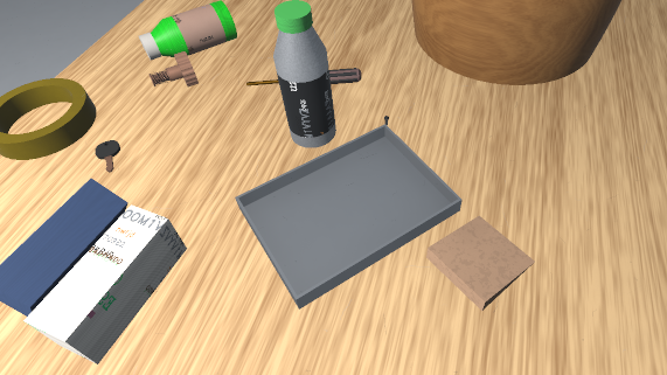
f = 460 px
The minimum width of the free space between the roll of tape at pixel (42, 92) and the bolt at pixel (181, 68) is 7 centimeters.
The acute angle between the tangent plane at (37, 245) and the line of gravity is 53°.
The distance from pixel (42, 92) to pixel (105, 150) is 12 centimeters.
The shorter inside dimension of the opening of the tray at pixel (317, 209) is 11 centimeters.
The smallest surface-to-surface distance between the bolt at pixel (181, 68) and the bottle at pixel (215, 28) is 2 centimeters.
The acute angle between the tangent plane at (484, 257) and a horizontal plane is 13°.
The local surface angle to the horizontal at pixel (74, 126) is 89°.
